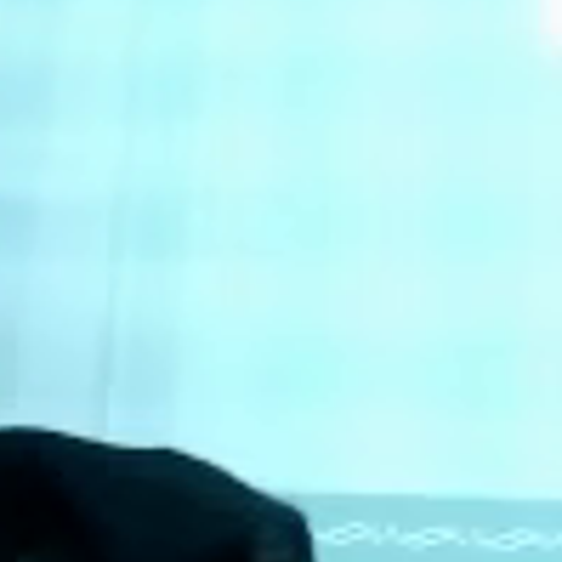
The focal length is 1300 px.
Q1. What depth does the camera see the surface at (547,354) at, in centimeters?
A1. about 61.7 cm

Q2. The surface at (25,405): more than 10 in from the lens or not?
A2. yes

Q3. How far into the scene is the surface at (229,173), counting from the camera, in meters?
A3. about 0.665 m

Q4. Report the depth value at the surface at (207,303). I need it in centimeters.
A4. about 63.8 cm

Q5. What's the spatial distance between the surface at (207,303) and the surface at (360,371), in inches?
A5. about 3.2 in

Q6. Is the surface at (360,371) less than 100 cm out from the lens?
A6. yes

